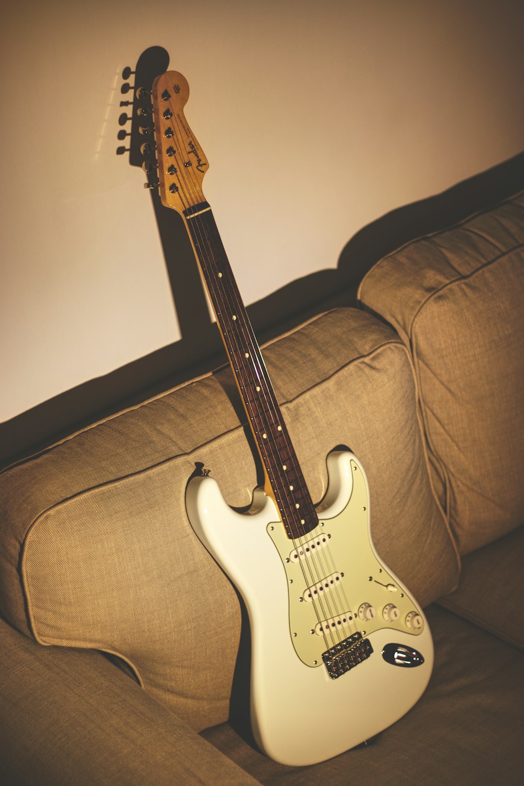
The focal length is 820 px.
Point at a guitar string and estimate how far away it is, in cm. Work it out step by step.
Pixel: (271, 410)
Edge pixels: (173, 124), (326, 642)
Size in the image = √((326 − 173)² + (642 − 124)²) = 540 px
Real size ≈ 74.0 cm
Depth = focal length × real size / size in the image = 820 × 74.0 / 540 = 112.4 cm
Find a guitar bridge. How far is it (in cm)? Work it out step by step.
Pixel: (346, 655)
Edge pixels: (327, 669), (368, 639)
Size in the image = √((368 − 327)² + (669 − 639)²) = 51 px
Real size ≈ 7.1 cm
Depth = focal length × real size / size in the image = 820 × 7.1 / 51 = 114.2 cm
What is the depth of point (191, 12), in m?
1.22
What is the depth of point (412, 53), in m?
1.48
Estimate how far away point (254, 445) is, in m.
1.15
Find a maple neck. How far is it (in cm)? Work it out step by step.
Pixel: (251, 376)
Edge pixels: (195, 206), (303, 535)
Size in the image = √((303 − 195)² + (535 − 206)²) = 346 px
Real size ≈ 47.5 cm
Depth = focal length × real size / size in the image = 820 × 47.5 / 346 = 112.6 cm
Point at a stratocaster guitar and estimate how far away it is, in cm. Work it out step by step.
Pixel: (286, 538)
Edge pixels: (159, 76), (357, 741)
Size in the image = √((357 − 159)² + (741 − 76)²) = 694 px
Real size ≈ 95.3 cm
Depth = focal length × real size / size in the image = 820 × 95.3 / 694 = 112.6 cm
